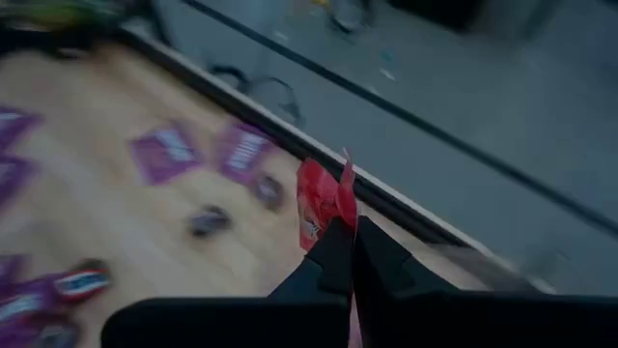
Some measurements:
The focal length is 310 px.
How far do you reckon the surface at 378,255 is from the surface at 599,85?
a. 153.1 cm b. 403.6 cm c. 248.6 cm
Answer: c
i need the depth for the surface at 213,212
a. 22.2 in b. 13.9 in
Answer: b
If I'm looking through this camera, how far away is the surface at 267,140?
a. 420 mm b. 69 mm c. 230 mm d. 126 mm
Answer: a
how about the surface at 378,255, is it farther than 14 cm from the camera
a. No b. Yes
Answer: a
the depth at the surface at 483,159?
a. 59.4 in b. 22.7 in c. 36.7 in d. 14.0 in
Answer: a
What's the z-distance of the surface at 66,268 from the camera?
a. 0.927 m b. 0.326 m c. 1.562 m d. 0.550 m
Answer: b
